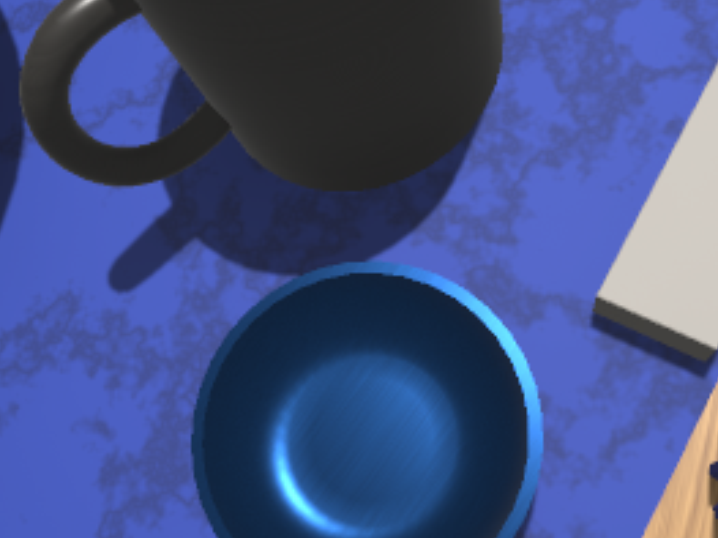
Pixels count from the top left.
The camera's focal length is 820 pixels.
need distance the mug at (298, 28) to the bowl at (367, 441)
Round it. Don't use digits.
four inches
need distance the surface at (383, 214) to the surface at (47, 432)
Round it. Don't use digits.
four inches
need distance the surface at (154, 230) to the surface at (69, 143)
Round it. Don't use digits.
two inches
need distance the surface at (15, 487) to the surface at (315, 121)
Round it. Don't use digits.
five inches
